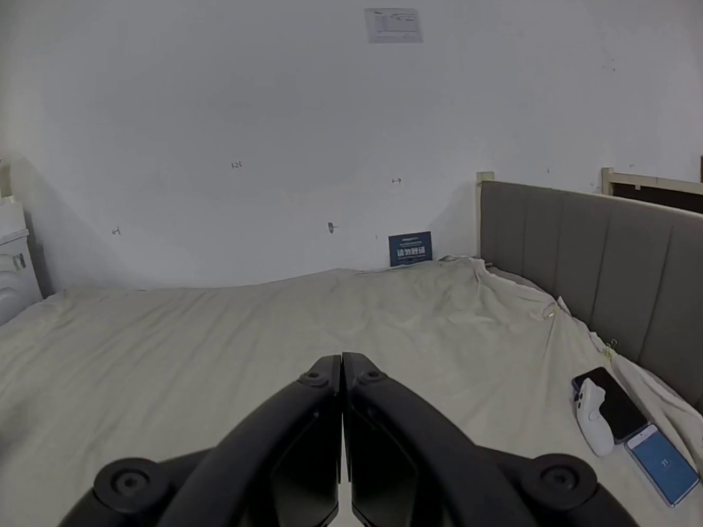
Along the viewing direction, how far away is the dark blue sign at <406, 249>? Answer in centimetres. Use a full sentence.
The depth at the dark blue sign at <406, 249> is 119.7 cm.
